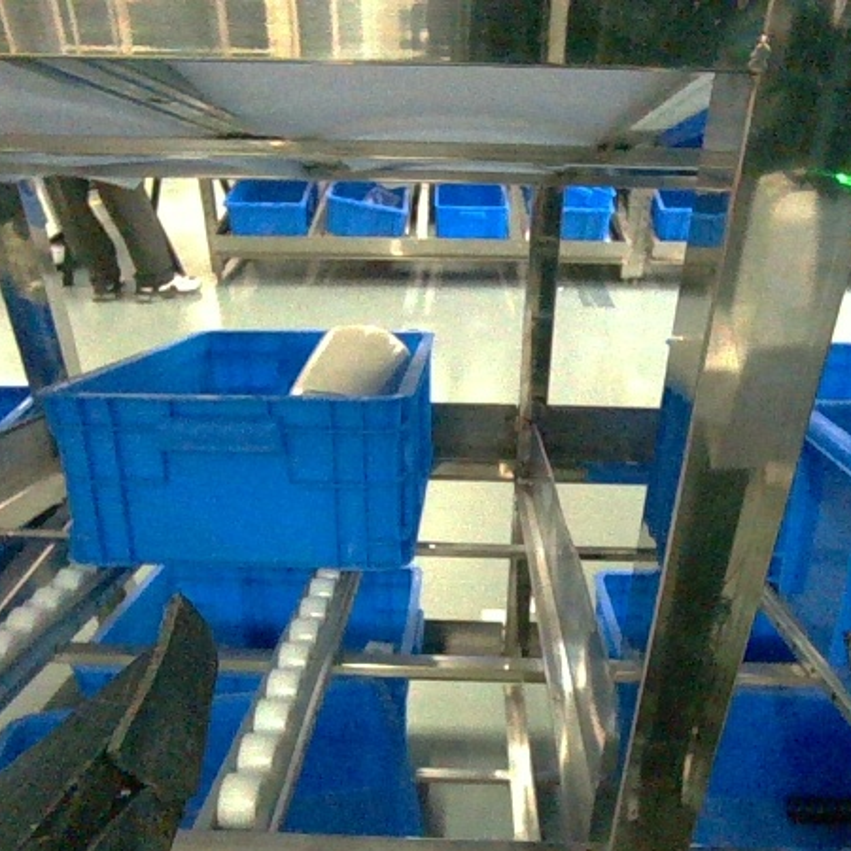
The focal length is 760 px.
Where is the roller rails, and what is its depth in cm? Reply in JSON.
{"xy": [286, 691], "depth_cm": 54.1}
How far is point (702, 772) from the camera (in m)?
0.33
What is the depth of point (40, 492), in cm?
99.3
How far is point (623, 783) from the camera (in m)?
0.33
